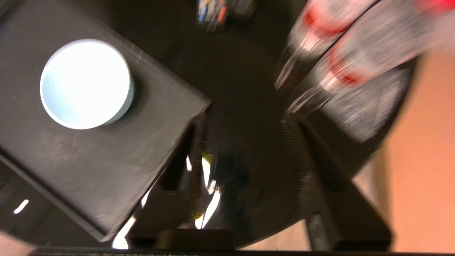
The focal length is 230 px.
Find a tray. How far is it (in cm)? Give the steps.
Position in the image: (94, 167)
Opposite edges: (18, 173), (119, 36)
Apparent size = √((119 − 18)² + (173 − 36)²) = 170 px
True size ≈ 25.0 cm
Depth = focal length × true size / apparent size = 230 × 25.0 / 170 = 33.8 cm
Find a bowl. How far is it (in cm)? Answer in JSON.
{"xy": [86, 84], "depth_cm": 34.3}
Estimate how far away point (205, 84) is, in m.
0.357
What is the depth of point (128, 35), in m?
0.364
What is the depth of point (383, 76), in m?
0.349
